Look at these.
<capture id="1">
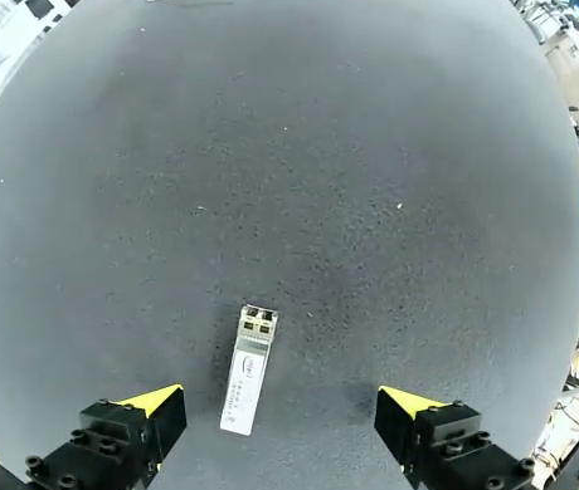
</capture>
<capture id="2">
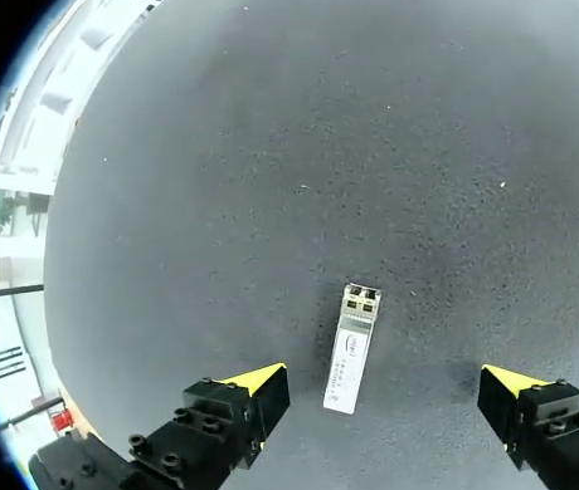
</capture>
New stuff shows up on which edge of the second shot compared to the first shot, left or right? left
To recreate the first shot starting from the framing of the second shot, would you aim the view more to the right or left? right
